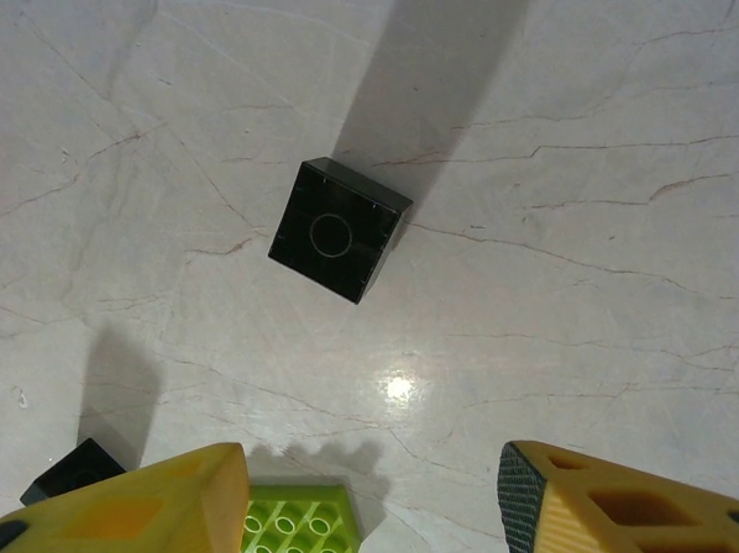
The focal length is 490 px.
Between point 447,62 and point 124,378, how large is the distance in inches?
7.37

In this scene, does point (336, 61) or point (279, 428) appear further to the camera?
point (279, 428)

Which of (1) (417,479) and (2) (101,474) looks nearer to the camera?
(1) (417,479)

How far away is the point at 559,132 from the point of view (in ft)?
0.45

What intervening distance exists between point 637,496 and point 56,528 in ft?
0.26

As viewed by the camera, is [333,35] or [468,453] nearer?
[333,35]

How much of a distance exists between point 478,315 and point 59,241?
0.566 ft

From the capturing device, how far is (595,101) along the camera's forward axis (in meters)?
0.13

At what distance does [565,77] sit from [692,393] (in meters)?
0.10

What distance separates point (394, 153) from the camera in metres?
0.15

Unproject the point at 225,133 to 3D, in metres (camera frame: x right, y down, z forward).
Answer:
(-0.049, -0.049, 0.166)

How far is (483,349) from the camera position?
0.17 m

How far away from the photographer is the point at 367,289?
153 millimetres

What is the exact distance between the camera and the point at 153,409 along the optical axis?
217mm

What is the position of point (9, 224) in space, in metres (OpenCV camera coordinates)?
(-0.154, -0.022, 0.205)

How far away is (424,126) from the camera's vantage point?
0.15 m

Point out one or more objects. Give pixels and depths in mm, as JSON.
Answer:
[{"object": "square black brick", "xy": [341, 230], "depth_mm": 141}]

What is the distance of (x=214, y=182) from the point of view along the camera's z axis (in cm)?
17.3
